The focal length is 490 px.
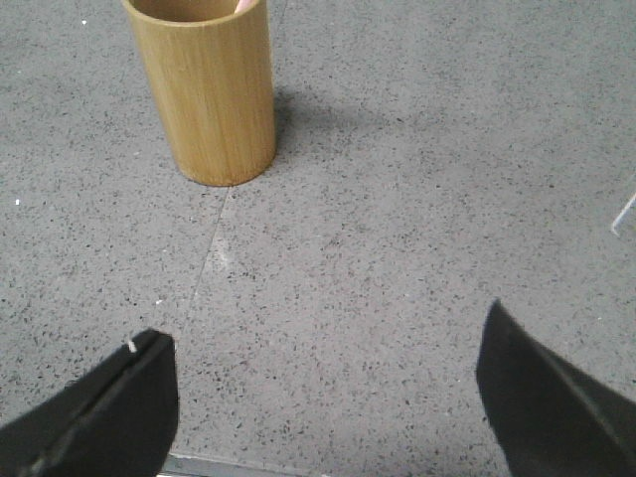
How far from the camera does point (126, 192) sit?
36.1 cm

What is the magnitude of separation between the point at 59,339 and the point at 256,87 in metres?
0.194

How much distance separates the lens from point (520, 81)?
433mm

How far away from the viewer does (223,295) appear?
312mm

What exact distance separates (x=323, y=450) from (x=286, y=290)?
9.7cm

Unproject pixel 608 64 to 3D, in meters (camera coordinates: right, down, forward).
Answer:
(0.266, -0.148, 0.448)

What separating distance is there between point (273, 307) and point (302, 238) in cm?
5.5

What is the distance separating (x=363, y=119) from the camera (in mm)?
406

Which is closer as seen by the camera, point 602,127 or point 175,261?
point 175,261

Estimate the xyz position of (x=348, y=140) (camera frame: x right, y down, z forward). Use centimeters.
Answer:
(2.7, -6.9, 39.3)

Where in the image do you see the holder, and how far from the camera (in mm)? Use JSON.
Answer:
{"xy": [218, 109], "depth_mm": 305}

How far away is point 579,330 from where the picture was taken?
298mm

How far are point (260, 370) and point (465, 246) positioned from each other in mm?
158

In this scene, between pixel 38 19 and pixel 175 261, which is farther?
pixel 38 19

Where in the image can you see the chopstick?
(240, 5)

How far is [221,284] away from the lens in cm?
31.7

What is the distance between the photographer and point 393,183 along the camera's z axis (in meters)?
0.366

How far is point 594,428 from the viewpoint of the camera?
7.1cm

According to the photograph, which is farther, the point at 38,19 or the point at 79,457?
the point at 38,19
